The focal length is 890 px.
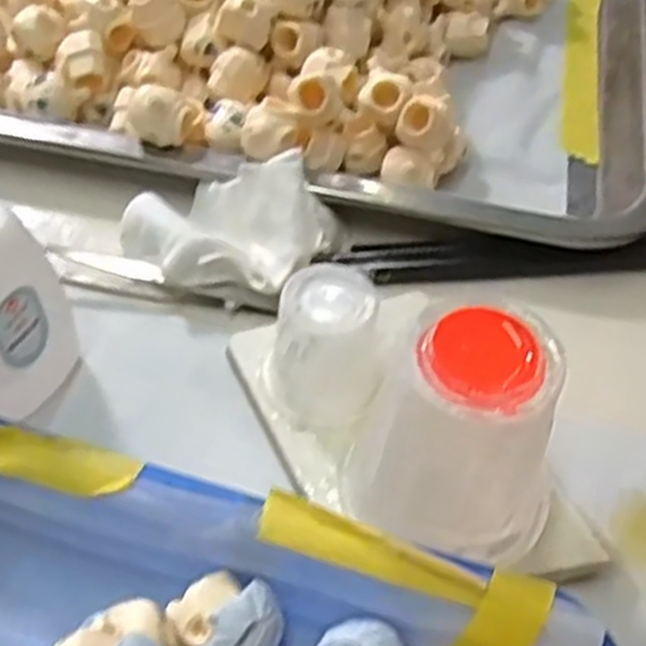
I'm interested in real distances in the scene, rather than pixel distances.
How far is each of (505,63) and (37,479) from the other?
0.930 feet

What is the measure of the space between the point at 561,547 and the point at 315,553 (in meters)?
0.07

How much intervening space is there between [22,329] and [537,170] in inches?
8.35

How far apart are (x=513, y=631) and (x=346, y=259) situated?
0.15 metres

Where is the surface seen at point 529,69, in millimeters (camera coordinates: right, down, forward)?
(94, -115, 406)

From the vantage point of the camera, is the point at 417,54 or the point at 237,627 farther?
the point at 417,54

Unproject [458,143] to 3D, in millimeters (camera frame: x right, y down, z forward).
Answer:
(52, -69, 346)

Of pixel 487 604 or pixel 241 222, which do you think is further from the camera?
pixel 241 222

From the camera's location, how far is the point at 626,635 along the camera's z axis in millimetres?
238

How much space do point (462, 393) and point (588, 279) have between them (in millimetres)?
144

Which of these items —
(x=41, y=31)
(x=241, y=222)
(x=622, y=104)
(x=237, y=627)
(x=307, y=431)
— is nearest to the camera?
(x=237, y=627)

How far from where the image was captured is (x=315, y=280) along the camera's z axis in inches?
10.14

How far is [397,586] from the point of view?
0.22 metres

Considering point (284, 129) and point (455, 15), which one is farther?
point (455, 15)

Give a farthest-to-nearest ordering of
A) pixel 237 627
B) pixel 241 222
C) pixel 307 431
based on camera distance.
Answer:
pixel 241 222
pixel 307 431
pixel 237 627

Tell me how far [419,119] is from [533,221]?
5.6cm

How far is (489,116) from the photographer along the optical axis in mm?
376

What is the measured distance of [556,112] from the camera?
38.8 centimetres

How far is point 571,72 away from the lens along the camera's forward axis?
40.5cm

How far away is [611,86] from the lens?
395 millimetres

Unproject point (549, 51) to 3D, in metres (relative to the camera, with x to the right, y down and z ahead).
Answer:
(0.105, -0.126, 0.416)

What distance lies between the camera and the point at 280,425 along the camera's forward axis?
10.50 inches

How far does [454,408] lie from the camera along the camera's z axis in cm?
20.0
